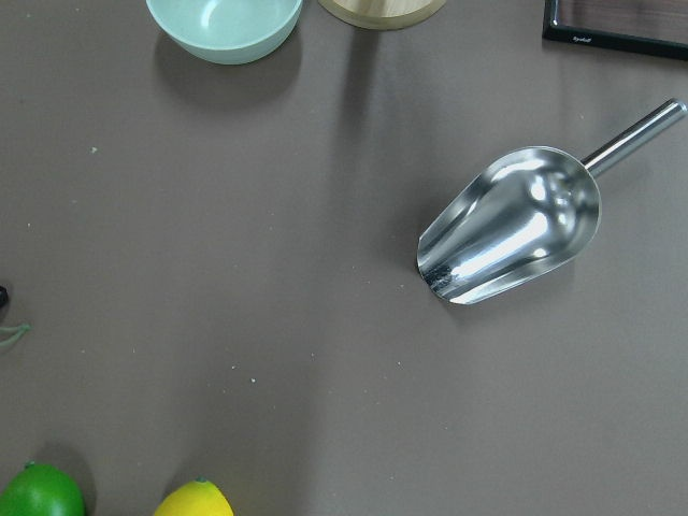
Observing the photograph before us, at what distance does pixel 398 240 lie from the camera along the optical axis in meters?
0.42

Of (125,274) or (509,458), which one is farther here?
(125,274)

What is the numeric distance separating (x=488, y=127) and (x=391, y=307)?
0.602 feet

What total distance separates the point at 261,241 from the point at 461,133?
0.20 meters

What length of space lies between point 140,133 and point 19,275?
157 mm

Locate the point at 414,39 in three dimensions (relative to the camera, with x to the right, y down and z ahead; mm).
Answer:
(64, -201, 460)

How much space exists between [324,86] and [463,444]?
12.90 inches

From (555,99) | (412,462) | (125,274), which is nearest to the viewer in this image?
(412,462)

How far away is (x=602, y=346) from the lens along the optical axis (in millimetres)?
404

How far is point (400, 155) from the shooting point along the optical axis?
437 millimetres

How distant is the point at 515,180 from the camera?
401mm

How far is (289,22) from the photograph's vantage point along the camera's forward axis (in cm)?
41.2

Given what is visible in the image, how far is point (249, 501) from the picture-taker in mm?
382

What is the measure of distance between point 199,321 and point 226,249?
64mm

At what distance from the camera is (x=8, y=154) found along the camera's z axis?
0.44m

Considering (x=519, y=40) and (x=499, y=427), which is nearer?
(x=499, y=427)

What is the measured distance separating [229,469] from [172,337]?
0.374 feet

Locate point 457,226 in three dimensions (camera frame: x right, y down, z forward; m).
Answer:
(0.090, -0.024, 0.401)

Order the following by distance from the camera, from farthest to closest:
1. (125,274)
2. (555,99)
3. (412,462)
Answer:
(555,99) → (125,274) → (412,462)

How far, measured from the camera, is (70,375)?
0.40 meters

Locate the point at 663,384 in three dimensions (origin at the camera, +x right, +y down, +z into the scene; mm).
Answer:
(255, 103, 397)

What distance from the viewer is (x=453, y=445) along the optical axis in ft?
1.28

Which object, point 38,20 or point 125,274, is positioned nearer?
point 125,274
